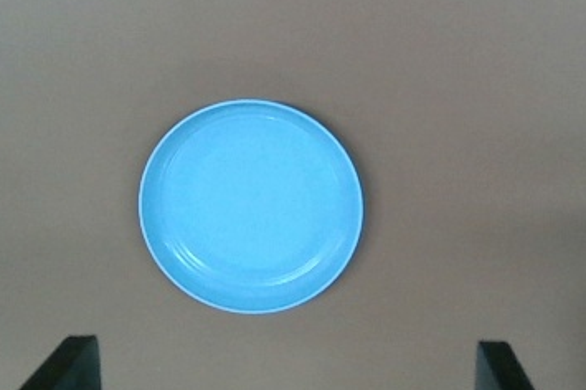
| L/R of the blue plate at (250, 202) w.r.t. gripper | Left |
| TCP to the blue plate along tool axis | 41.3 cm |
